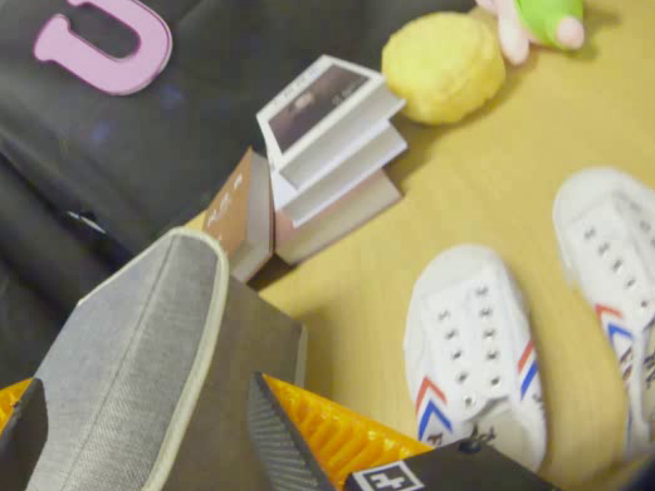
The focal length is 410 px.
[INFO] the ball seen at [444, 67] depth from viewpoint: 16.8 inches.
[INFO] range to the box seen at [152, 386]: 8.0 inches.
[INFO] how much farther pixel [1, 97] is than the table seen at [467, 197]: 14.8 inches.
[INFO] pixel [152, 215] distance from lens: 43.2 inches.
[INFO] pixel [189, 163]-pixel [135, 481] closer to camera: Pixel [135, 481].
[INFO] pixel [175, 337] or pixel [162, 217] nearer camera: Pixel [175, 337].
[INFO] viewer distance to pixel [239, 412]: 10.0 inches.
